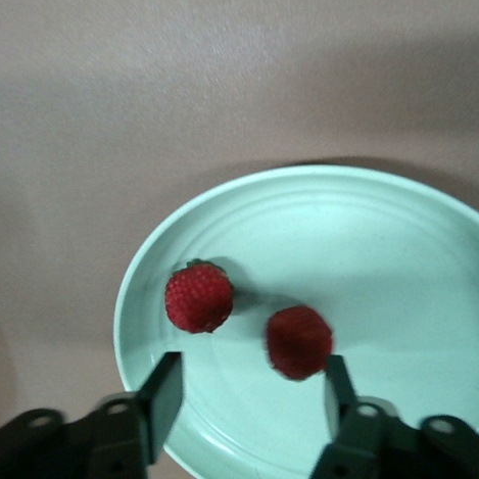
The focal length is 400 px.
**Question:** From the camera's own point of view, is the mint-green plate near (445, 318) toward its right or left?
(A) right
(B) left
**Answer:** (A) right

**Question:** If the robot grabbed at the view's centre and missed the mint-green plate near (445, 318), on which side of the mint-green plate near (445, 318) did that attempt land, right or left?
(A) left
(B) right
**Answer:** (A) left

